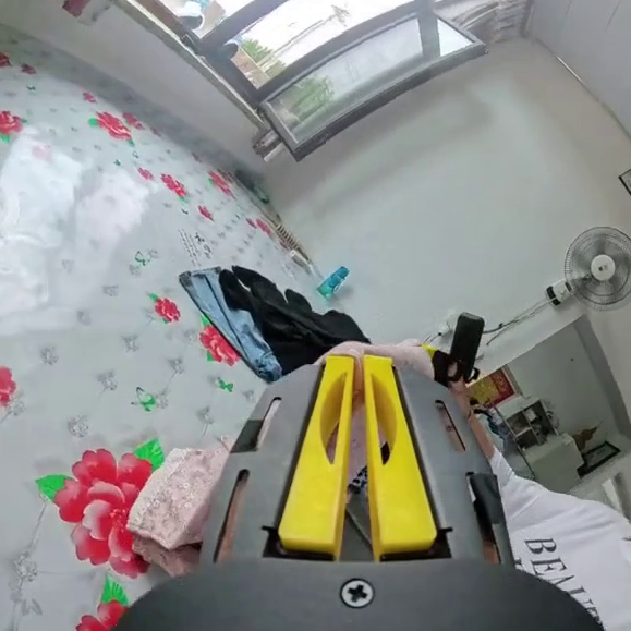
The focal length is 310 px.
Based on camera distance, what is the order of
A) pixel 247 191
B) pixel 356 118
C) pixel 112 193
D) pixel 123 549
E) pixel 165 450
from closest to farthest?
pixel 123 549 < pixel 165 450 < pixel 112 193 < pixel 356 118 < pixel 247 191

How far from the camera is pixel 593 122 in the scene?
1.281m

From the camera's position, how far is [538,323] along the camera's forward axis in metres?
1.482

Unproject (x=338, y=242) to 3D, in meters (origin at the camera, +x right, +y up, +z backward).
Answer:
(0.142, 0.479, -1.990)

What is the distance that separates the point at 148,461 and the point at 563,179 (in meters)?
2.318

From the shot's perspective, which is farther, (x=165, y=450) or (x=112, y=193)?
(x=112, y=193)

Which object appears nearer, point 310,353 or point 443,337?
point 310,353

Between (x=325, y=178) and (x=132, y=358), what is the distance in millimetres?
1834

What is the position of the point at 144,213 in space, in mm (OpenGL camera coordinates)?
(-552, 335, -893)

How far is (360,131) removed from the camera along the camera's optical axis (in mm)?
1936

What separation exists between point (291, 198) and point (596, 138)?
84.90 inches

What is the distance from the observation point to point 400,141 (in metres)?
1.829

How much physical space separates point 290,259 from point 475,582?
1.881 m

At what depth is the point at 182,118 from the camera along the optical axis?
1483 millimetres

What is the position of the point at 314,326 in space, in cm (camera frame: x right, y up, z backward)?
(-0.4, -3.9, -114.1)

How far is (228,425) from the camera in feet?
2.209

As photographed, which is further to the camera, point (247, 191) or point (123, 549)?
point (247, 191)

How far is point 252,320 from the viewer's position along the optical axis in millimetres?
1029

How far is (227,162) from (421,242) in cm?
136.7

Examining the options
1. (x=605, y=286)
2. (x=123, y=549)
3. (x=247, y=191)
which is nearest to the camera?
(x=123, y=549)

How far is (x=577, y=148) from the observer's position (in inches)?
53.19

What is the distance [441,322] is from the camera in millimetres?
1718

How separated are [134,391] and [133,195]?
69.0 cm
